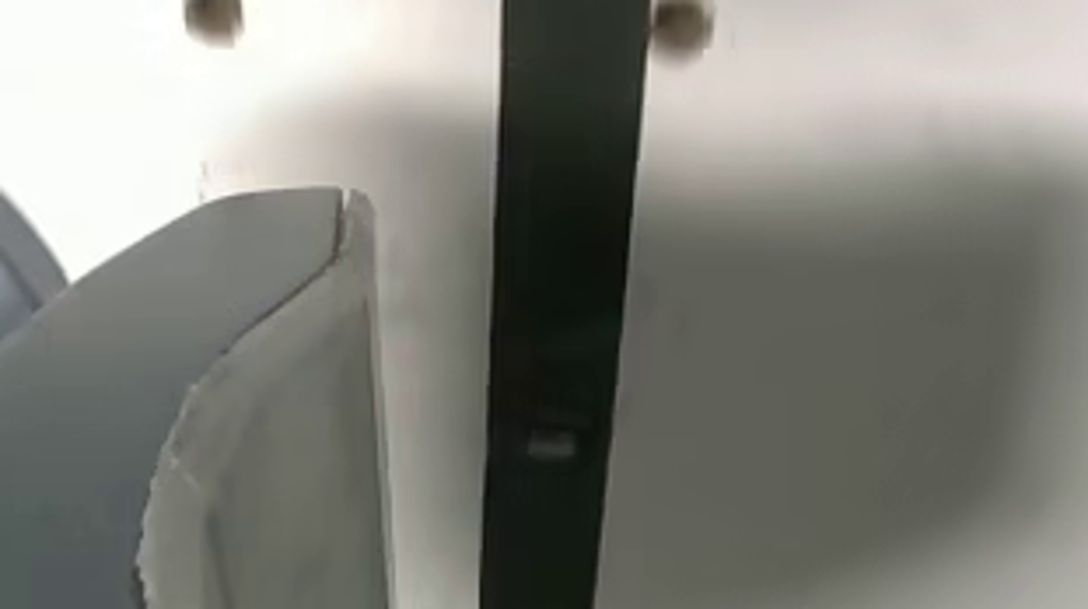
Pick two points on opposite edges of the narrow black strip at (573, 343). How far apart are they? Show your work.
Actual size ~ 2.0 cm
Edge pixels: (492, 340), (621, 345)
Apparent size = sqrt((621 - 492)**2 + (345 - 340)**2) = 129 px
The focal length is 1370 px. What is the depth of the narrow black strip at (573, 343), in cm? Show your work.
Depth = focal length * actual size / apparent size = 1370 * 2.0 / 129 = 21.2 cm
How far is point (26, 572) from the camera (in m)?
0.078
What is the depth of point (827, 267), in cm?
20.0
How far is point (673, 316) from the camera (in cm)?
20.7
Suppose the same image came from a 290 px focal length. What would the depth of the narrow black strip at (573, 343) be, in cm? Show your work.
Depth = focal length * actual size / apparent size = 290 * 2.0 / 129 = 4.5 cm
